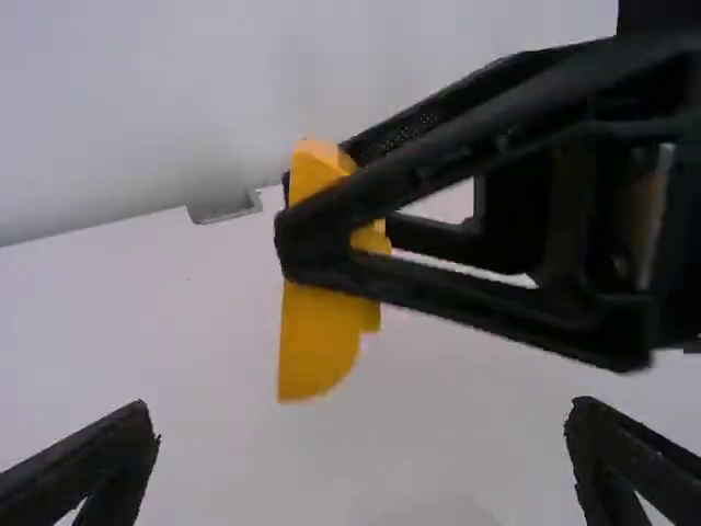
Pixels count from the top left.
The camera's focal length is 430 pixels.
Could you work out the distance between pixel (71, 44) and pixel (446, 294)?
(A) 60 millimeters (B) 107 millimeters (C) 190 millimeters (D) 337 millimeters
D
checking depth order, pixel (65, 192) or pixel (432, 162) nearer the camera?
(A) pixel (432, 162) (B) pixel (65, 192)
A
Q: distance between pixel (652, 48) and pixel (65, 192)?
(A) 690 millimeters (B) 417 millimeters
B
For this image, determine the depth of pixel (487, 59).
(A) 480 millimeters (B) 95 millimeters (C) 279 millimeters (D) 163 millimeters
A
what is distance of pixel (71, 44) to the camera
(A) 510 millimeters (B) 292 millimeters (C) 891 millimeters (D) 1555 millimeters
B
Depth of pixel (652, 48) from the viewer?
(A) 36 millimeters (B) 69 millimeters
B
